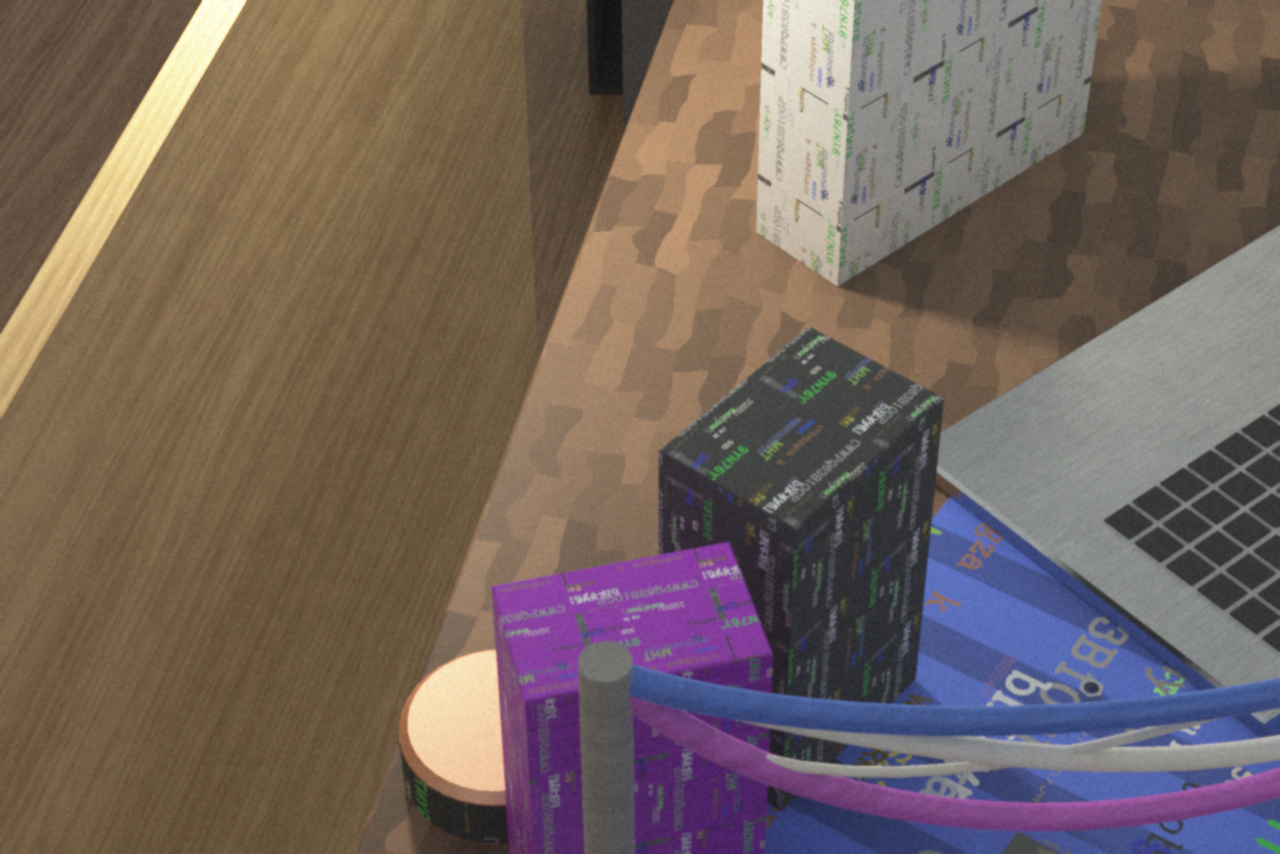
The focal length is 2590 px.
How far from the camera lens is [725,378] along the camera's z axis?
4.243 ft

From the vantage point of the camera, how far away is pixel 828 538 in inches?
39.47

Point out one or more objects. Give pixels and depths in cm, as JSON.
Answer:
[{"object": "nut", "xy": [1092, 686], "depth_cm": 113.9}]

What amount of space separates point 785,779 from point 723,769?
0.355ft

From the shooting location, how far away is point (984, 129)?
1.362 m

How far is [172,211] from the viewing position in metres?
1.189

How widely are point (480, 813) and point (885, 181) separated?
0.428m

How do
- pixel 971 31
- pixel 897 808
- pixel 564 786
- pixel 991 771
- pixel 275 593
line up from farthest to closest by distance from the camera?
pixel 275 593 > pixel 971 31 > pixel 991 771 > pixel 564 786 > pixel 897 808

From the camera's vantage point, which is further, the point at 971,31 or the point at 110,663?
the point at 971,31

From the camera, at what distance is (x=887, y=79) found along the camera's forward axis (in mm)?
1275

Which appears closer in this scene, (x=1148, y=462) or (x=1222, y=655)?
(x=1222, y=655)

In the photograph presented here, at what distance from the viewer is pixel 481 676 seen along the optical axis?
1105 mm

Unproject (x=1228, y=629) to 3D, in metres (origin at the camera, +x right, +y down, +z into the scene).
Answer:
(0.261, 0.090, 1.150)

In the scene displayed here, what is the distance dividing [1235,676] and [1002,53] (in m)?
0.372

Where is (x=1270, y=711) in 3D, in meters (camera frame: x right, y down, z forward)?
(0.271, 0.122, 1.115)

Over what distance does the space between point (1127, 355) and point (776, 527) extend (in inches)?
14.26

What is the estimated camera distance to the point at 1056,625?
46.00 inches

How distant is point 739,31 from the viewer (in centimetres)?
151.1
